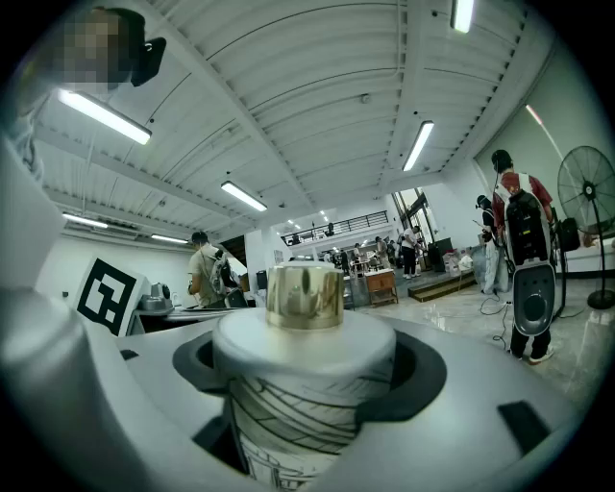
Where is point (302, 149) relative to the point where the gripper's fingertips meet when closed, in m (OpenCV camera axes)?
(-0.045, -1.476, 1.881)

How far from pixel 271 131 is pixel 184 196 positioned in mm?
1998

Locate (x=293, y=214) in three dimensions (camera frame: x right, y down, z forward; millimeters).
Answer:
(-342, -788, 4038)

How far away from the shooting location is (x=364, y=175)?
2.919 meters

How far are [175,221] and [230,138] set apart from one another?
3032 mm

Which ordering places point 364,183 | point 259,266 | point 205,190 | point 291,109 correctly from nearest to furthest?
point 291,109, point 205,190, point 364,183, point 259,266

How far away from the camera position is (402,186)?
10.718ft

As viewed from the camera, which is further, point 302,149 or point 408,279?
point 408,279

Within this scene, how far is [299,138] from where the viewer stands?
5.841 ft

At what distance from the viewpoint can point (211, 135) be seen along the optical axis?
138.2cm

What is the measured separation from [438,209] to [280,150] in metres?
4.739

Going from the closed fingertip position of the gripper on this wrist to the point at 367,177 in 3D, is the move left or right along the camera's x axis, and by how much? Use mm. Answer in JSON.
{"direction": "right", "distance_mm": 1430}

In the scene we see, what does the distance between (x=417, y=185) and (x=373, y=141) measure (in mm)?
2217

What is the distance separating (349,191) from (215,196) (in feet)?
10.439

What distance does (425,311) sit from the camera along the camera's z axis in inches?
73.93

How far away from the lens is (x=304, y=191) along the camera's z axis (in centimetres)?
310.0

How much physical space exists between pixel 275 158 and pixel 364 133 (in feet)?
4.542

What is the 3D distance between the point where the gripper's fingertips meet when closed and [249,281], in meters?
4.742

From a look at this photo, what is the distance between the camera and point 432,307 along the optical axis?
6.294 ft

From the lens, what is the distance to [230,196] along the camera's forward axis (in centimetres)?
279.6

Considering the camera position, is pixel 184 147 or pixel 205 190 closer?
pixel 184 147

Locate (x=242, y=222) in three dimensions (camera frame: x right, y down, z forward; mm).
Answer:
(-1751, -561, 3824)

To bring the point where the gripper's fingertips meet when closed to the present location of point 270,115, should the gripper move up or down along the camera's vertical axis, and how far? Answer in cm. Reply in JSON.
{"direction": "up", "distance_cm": 153.6}

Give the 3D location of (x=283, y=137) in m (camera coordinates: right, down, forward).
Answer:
(-0.296, -1.435, 1.721)

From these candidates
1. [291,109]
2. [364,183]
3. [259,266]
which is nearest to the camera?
[291,109]

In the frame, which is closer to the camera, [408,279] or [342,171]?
[342,171]

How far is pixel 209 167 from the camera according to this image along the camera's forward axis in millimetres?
1885
